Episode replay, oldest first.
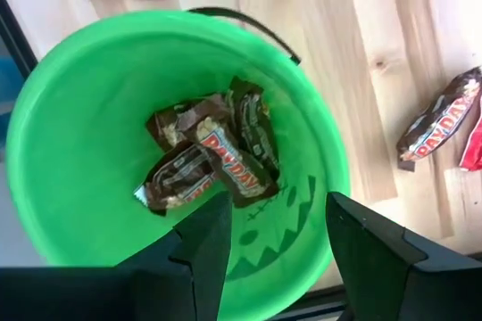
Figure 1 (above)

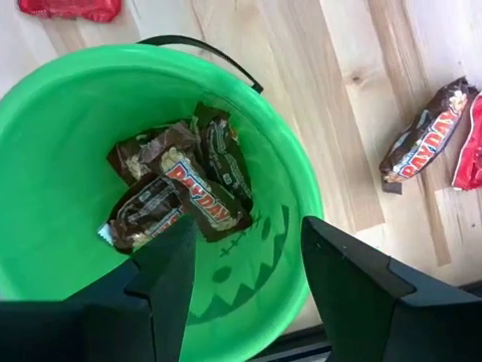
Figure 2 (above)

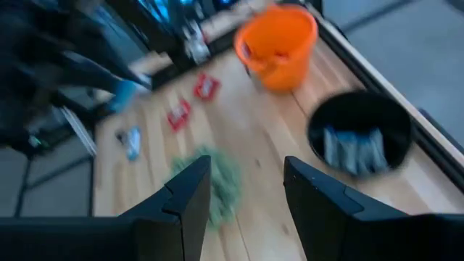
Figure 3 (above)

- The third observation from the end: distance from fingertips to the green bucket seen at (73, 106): 12.6 cm
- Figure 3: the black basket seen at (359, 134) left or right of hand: right
